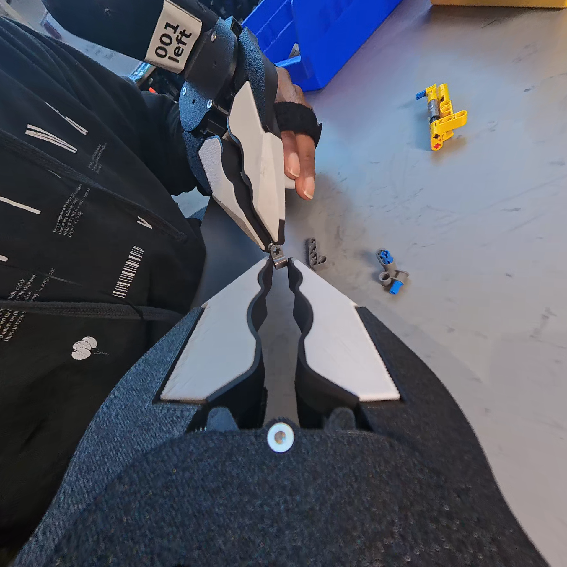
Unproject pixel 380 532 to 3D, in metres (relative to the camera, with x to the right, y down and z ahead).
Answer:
(0.016, 0.041, 0.040)

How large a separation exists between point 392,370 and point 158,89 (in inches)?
153.20

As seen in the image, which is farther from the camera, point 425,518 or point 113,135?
point 113,135

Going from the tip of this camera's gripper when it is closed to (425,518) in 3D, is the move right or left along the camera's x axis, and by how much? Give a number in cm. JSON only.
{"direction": "right", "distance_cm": 2.4}

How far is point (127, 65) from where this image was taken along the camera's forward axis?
253.4 centimetres

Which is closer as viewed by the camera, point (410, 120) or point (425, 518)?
point (425, 518)

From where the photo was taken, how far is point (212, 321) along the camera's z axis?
0.088 metres

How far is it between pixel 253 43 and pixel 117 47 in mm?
86

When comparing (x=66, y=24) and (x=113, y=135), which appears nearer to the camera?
(x=66, y=24)

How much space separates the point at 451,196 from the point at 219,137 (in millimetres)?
170

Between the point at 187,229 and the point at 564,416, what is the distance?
0.335 metres

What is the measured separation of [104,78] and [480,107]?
428mm

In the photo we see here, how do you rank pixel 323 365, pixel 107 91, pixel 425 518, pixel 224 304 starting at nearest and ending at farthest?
pixel 425 518 < pixel 323 365 < pixel 224 304 < pixel 107 91

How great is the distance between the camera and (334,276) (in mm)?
189

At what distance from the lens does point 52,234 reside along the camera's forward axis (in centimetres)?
19.1

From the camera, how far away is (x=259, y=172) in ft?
0.473

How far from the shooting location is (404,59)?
284mm

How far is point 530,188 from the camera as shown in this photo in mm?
144

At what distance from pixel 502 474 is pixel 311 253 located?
0.543 ft

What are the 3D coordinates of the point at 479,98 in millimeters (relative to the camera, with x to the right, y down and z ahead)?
(162, -153, 197)

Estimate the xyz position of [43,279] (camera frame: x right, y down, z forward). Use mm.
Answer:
(-182, -3, 180)

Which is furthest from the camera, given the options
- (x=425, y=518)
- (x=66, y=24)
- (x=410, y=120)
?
(x=410, y=120)

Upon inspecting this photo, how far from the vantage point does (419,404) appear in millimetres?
62

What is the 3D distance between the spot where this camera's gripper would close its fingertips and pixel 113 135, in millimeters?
288

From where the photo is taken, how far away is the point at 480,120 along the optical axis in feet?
0.610

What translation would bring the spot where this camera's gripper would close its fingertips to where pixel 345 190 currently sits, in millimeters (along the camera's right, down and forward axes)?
(60, -76, 78)

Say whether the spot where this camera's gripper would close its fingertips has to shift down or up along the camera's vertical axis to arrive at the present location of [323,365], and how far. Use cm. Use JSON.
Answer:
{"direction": "down", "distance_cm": 3.9}
